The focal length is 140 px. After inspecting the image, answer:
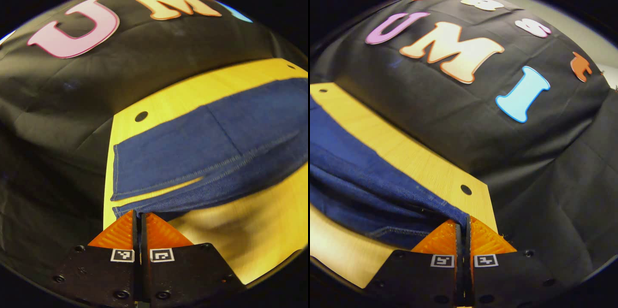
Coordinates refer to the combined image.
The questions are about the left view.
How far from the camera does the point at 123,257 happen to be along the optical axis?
0.05 metres

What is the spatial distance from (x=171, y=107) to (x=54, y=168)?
0.59 meters

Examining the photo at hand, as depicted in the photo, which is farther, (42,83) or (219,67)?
(219,67)

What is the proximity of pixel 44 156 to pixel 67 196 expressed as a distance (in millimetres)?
250

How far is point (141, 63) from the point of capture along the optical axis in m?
0.38

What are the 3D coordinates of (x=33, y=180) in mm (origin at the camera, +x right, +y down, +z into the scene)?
(-476, 119, 378)

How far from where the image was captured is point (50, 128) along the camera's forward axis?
479 mm

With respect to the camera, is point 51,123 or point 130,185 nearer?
point 130,185

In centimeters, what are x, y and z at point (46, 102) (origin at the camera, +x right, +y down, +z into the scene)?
(-42.6, -24.1, 38.8)

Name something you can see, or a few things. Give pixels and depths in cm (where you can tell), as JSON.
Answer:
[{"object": "wooden table", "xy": [296, 205]}, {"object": "jeans", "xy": [210, 145], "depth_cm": 26.1}]

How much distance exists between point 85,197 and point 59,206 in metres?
0.17

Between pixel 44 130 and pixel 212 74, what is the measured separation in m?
0.78

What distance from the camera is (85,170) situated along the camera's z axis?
706mm

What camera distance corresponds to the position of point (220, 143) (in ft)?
0.83

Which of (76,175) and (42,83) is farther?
(76,175)

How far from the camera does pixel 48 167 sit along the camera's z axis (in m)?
0.49

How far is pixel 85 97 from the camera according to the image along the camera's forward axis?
0.44 m

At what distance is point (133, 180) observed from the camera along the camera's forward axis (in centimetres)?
31.4
